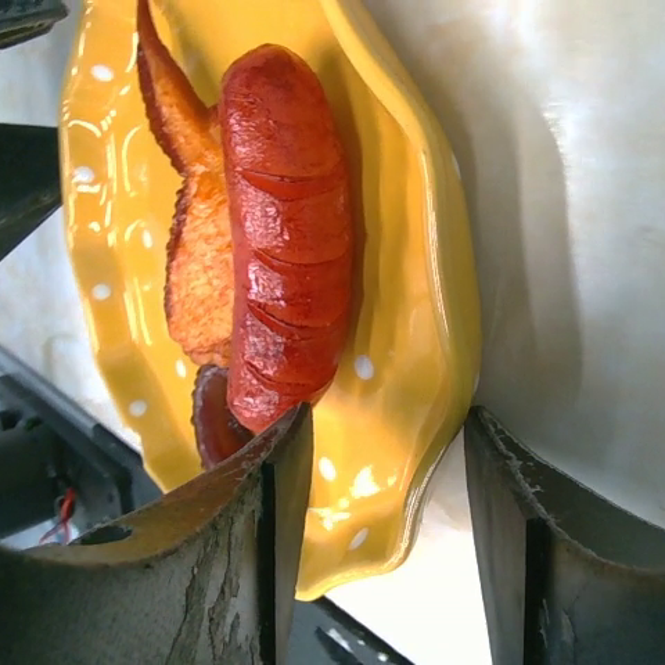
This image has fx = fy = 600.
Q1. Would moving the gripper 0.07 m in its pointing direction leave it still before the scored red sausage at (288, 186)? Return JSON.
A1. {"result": false}

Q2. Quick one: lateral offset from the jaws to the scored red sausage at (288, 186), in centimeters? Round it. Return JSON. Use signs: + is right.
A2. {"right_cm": -2}

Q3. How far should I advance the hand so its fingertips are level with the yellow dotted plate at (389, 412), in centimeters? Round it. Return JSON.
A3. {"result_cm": 1}

